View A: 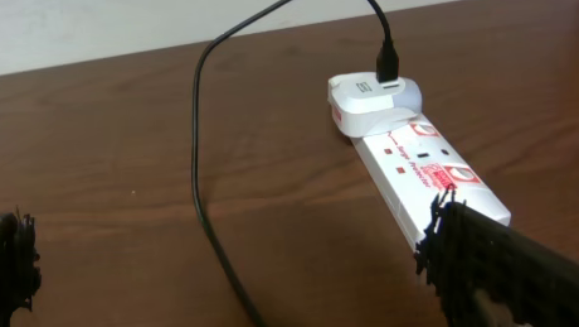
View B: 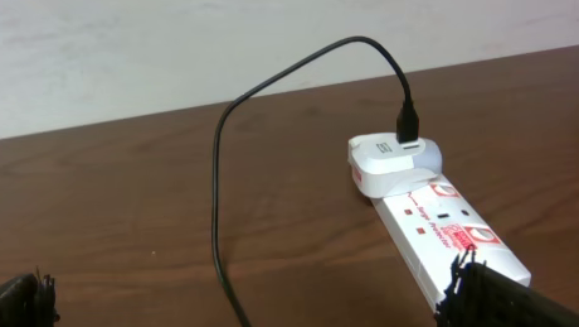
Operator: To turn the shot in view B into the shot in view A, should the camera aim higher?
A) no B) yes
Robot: A
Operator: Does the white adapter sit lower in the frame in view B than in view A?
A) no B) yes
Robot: B
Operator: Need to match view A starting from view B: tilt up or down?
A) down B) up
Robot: A
